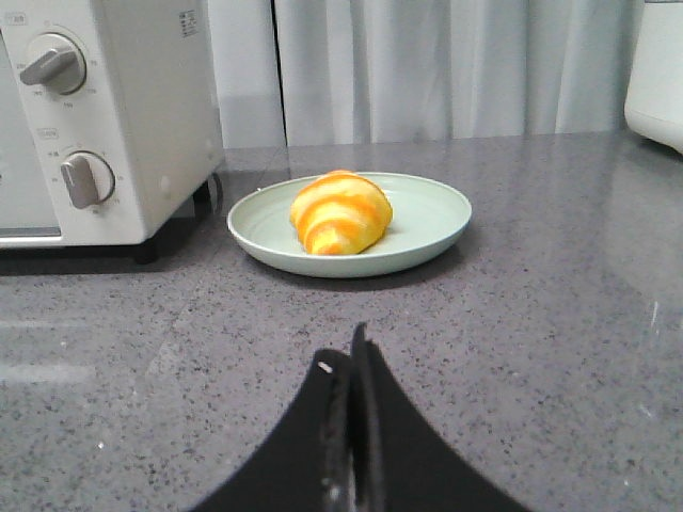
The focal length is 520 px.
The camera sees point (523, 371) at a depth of 273mm.
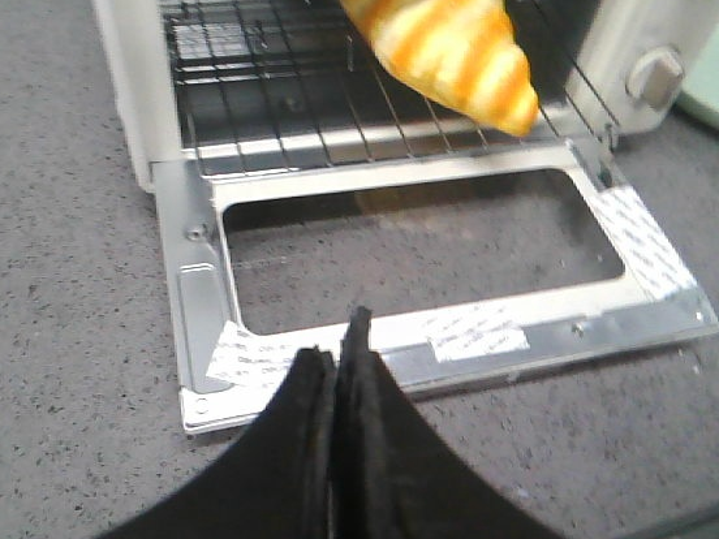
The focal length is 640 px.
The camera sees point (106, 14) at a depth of 276mm.
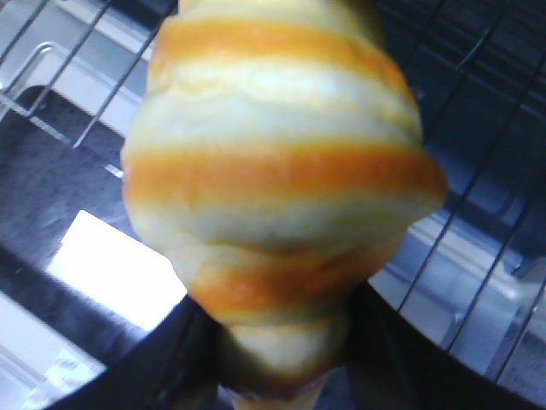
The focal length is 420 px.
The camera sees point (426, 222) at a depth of 198mm.
